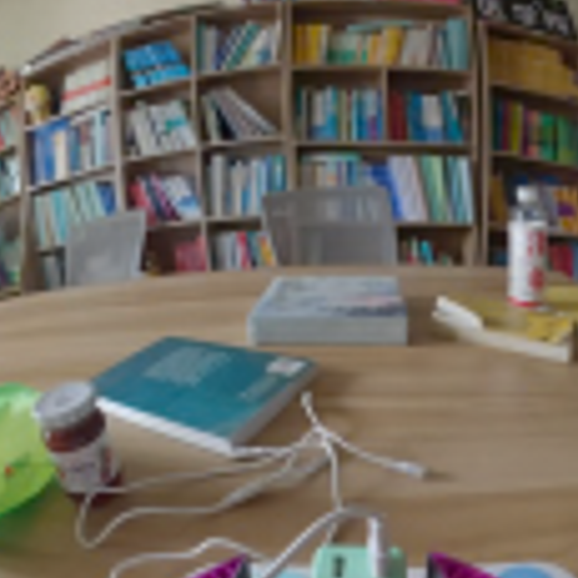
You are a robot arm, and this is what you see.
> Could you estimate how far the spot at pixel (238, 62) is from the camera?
The camera is separated from the spot at pixel (238, 62) by 1.81 metres.
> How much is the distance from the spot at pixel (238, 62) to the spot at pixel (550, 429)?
As the crow flies, the spot at pixel (238, 62) to the spot at pixel (550, 429) is 1.94 metres.
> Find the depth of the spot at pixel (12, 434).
The spot at pixel (12, 434) has a depth from the camera of 0.31 metres.
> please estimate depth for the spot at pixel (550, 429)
The spot at pixel (550, 429) appears at a camera distance of 0.36 metres.
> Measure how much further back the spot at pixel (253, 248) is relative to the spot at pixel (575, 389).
The spot at pixel (253, 248) sits deeper in the scene than the spot at pixel (575, 389), by 1.61 metres.
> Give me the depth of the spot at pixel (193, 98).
The image puts the spot at pixel (193, 98) at a depth of 1.83 metres.
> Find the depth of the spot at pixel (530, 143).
Seen from the camera, the spot at pixel (530, 143) lies at a depth of 1.78 metres.
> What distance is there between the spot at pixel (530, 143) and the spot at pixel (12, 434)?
Measured point to point, the spot at pixel (530, 143) and the spot at pixel (12, 434) are 2.16 metres apart.
